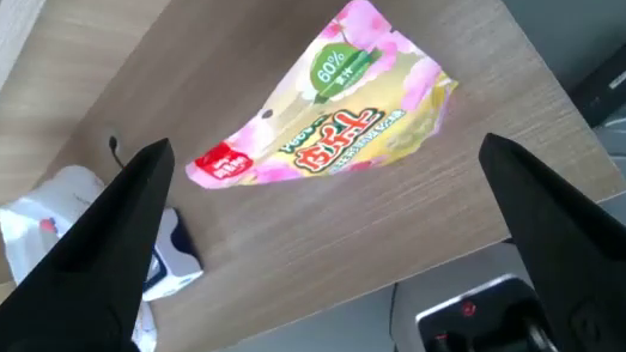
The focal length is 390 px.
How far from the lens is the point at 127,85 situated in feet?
2.079

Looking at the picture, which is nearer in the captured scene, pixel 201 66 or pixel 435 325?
pixel 201 66

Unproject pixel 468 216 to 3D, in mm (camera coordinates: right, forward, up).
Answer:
(144, 369, -37)

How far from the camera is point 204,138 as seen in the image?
1.785 ft

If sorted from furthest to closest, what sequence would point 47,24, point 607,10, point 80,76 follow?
point 607,10, point 80,76, point 47,24

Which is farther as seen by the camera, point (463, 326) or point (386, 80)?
point (463, 326)

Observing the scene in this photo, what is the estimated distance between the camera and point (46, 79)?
0.584 m

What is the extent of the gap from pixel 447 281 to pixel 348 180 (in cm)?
85.0

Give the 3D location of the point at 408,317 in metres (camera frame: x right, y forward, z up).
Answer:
(0.285, 1.184, -0.425)

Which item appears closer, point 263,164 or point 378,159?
point 263,164

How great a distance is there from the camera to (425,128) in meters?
0.334

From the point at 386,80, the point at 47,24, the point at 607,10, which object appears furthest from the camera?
the point at 607,10

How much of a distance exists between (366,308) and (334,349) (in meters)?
0.206

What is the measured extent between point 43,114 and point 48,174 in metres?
0.208

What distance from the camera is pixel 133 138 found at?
2.087 feet

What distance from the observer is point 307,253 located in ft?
1.536

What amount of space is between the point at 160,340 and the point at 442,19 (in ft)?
2.052

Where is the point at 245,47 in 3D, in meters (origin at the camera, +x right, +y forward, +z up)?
(-0.086, 0.490, 0.163)

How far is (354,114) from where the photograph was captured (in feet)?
0.813

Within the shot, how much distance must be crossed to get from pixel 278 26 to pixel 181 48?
0.175 metres

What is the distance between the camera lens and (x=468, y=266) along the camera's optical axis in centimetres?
110.9

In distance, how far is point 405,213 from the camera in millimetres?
401

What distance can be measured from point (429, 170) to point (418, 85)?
159 mm
